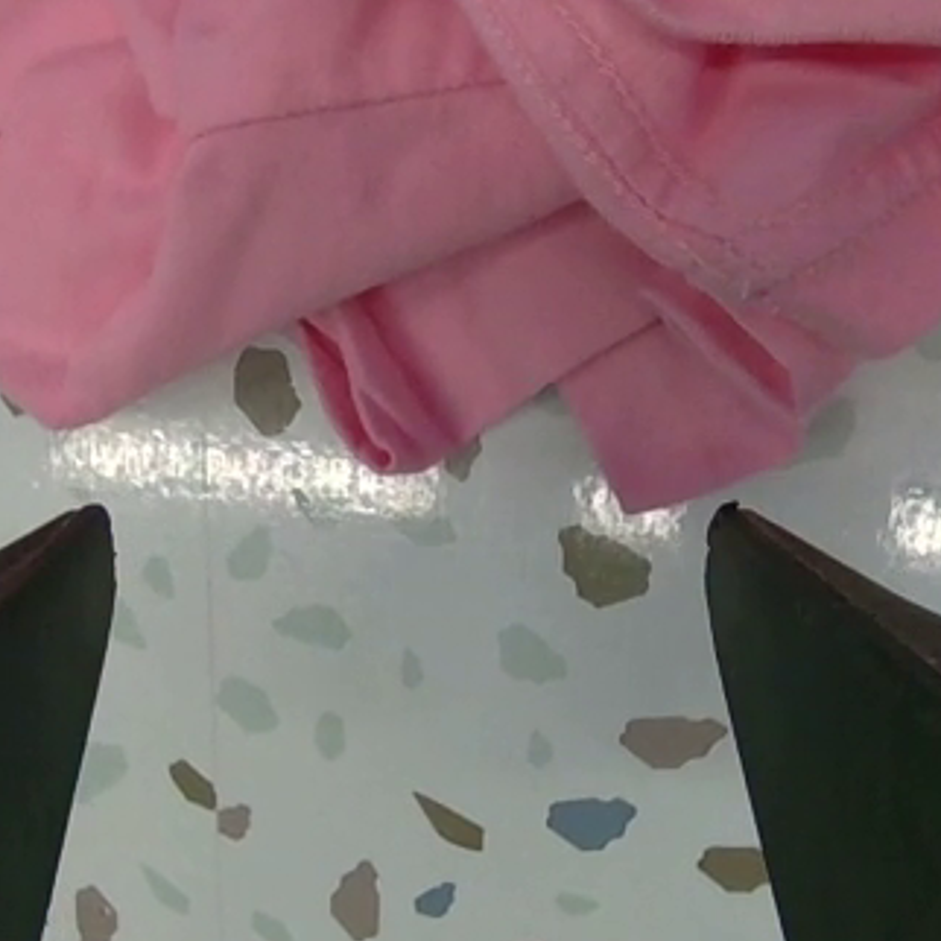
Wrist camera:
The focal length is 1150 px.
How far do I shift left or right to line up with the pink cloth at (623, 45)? 27 millimetres right
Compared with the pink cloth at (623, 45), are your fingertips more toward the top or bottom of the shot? bottom
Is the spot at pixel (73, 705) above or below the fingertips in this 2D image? below
